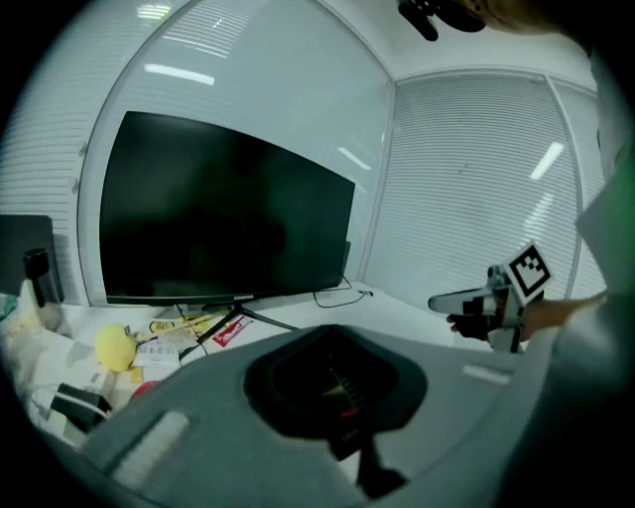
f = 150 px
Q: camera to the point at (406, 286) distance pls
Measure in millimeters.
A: 756 mm
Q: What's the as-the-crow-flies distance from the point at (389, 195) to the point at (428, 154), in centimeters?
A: 33.9 cm
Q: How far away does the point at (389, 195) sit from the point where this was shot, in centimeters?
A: 83.0 cm
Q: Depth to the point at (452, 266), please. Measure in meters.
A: 0.593 m
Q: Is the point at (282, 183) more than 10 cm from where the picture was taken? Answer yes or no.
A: yes
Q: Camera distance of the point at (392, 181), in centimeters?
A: 81.1 cm
